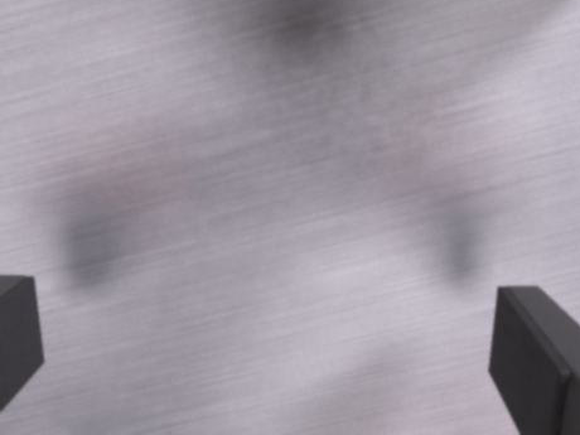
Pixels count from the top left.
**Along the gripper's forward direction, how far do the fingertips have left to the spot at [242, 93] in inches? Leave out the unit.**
0.5

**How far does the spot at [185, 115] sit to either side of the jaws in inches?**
left: 0.7

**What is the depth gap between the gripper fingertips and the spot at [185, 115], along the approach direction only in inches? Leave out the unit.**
0.5

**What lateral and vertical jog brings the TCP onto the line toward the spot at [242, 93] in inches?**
left: 0.2, up: 1.7

